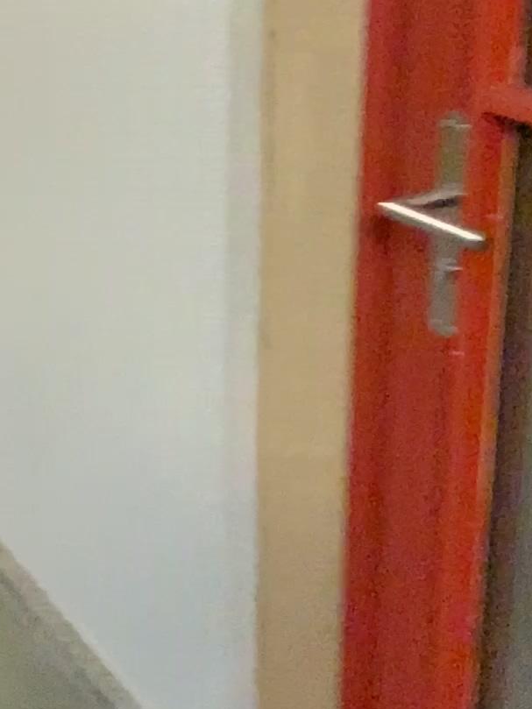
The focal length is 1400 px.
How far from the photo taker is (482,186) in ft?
4.48

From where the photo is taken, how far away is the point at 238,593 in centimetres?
173

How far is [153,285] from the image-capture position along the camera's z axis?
1.82 metres

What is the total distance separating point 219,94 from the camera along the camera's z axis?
1560mm

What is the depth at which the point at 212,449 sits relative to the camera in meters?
1.77

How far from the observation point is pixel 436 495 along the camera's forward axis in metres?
1.50

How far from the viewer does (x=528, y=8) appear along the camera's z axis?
1276 millimetres

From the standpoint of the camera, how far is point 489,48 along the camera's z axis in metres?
1.30

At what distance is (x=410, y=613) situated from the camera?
1574mm
